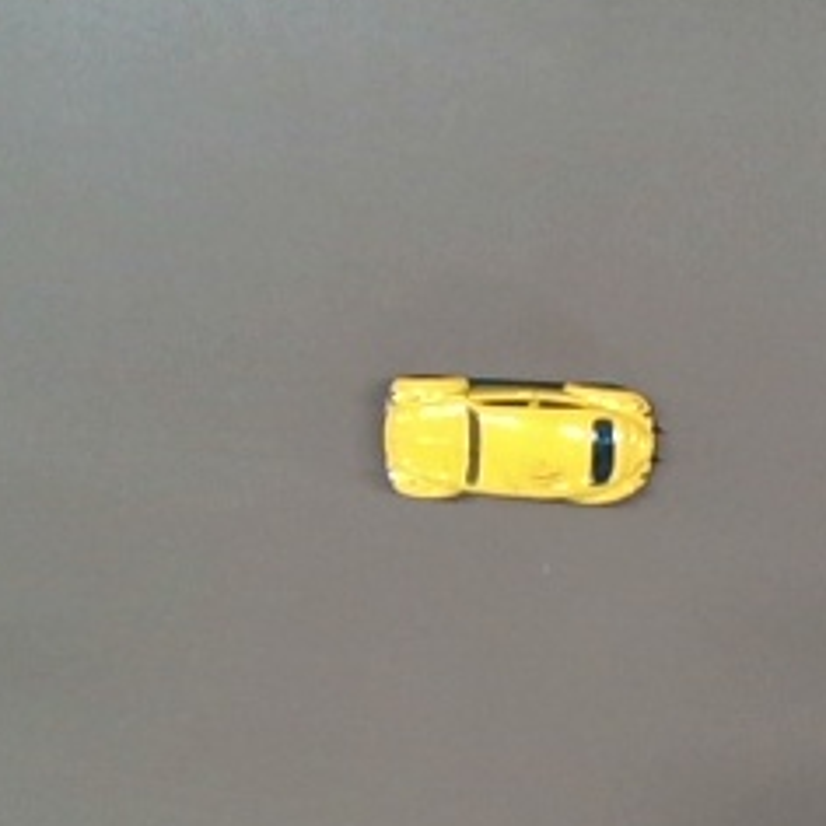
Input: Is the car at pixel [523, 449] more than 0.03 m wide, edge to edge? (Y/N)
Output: Y
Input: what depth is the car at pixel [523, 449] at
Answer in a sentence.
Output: The car at pixel [523, 449] is at a depth of 0.519 m.
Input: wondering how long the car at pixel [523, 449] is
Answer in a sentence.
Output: The longest side of the car at pixel [523, 449] is approximately 0.107 m.
